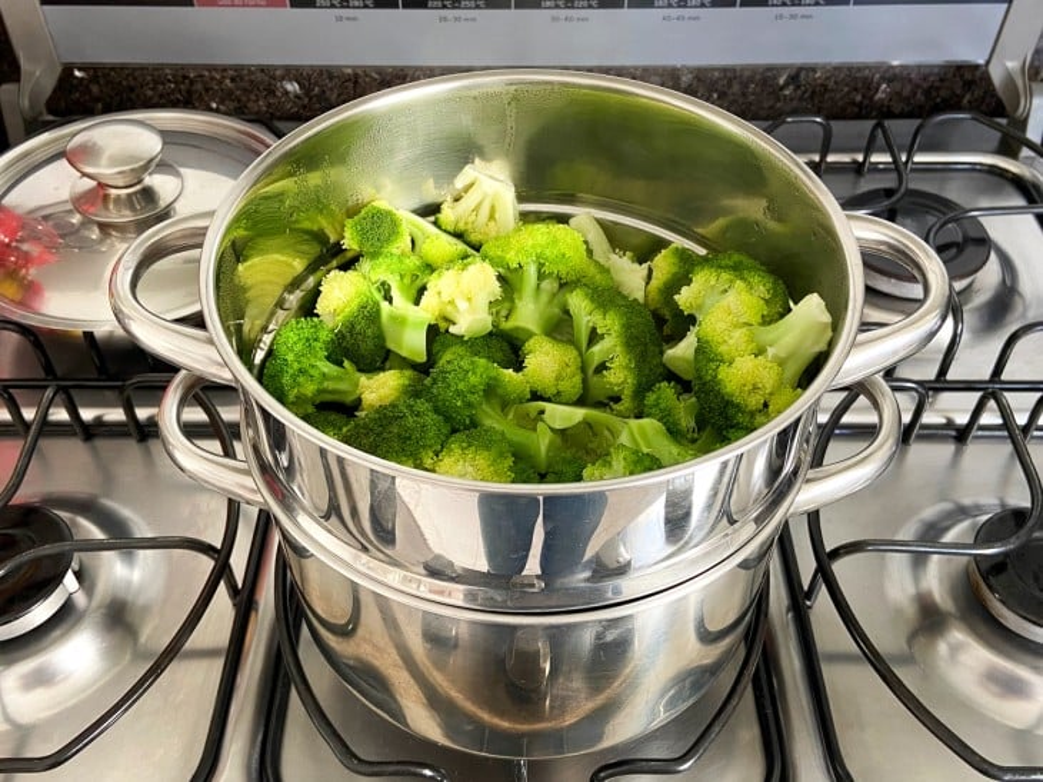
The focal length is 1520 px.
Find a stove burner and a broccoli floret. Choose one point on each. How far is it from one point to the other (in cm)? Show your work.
Stove burner: at (919, 222), depth ≈ 79.6 cm
Broccoli floret: at (606, 432), depth ≈ 61.0 cm
Offset across the image ≈ 20.4 cm
Depth offset = 79.6 − 61.0 = 18.6 cm
Total distance = √(offset across the image² + depth offset²) = √(20.4² + 18.6²) = 27.6 cm
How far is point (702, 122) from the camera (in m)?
0.625
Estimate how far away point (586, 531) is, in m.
0.496
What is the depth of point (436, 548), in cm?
51.1
